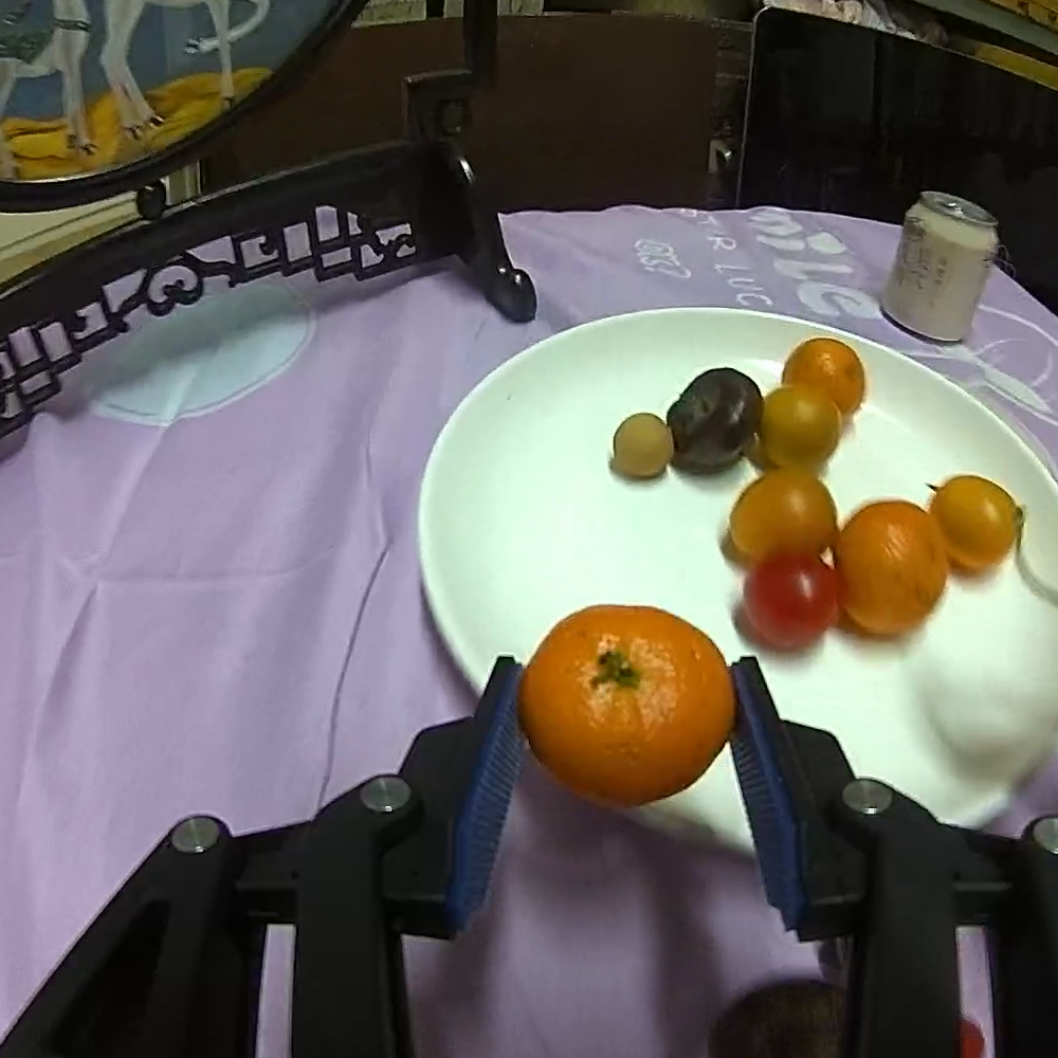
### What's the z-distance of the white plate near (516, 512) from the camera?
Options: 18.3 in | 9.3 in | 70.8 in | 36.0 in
9.3 in

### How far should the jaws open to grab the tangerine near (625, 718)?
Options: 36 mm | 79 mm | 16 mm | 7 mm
36 mm

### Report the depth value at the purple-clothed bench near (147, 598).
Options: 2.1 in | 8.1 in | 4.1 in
8.1 in

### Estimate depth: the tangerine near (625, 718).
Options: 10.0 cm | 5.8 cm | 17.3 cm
10.0 cm

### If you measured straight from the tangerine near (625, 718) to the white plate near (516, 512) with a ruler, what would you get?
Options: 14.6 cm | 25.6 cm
14.6 cm

